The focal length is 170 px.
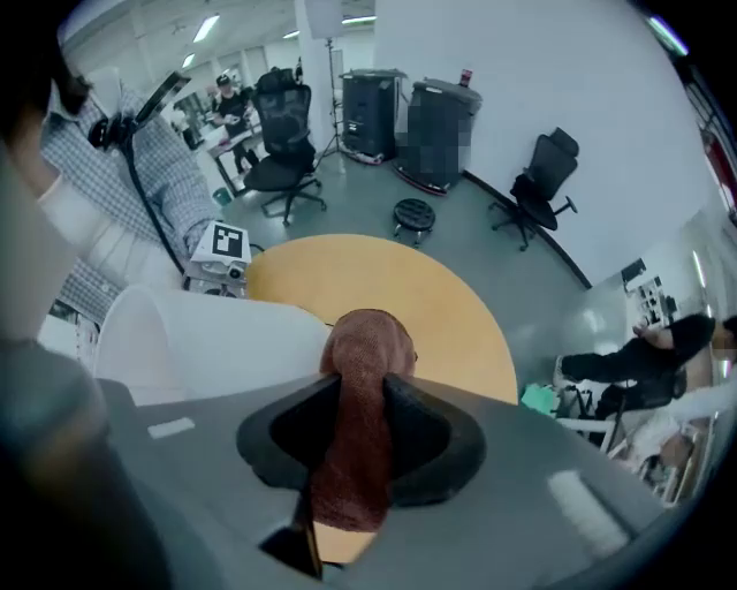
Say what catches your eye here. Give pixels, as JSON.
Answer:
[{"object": "soft brown cloth", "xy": [365, 345]}]

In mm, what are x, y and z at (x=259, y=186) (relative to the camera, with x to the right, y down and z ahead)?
(-751, -736, 1003)

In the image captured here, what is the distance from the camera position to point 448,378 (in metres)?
0.363

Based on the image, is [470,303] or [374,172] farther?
[374,172]

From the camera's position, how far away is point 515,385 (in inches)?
13.90

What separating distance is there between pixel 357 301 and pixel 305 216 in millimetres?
1310

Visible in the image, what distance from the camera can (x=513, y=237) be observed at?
57.36 inches

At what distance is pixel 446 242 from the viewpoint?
138.2cm

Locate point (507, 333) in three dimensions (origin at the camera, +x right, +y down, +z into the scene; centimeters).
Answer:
(109.8, 33.7, 111.3)

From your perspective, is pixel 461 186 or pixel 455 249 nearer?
pixel 455 249

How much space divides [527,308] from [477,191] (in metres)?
1.409

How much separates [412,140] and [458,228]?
3.063ft

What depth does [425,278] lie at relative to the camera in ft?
1.507

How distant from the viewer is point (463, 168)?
161.2cm

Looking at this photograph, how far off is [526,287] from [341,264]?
172.4 cm

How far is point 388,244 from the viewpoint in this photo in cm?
49.5

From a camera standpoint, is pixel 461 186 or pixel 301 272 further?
pixel 461 186

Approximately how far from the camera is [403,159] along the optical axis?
4.868ft
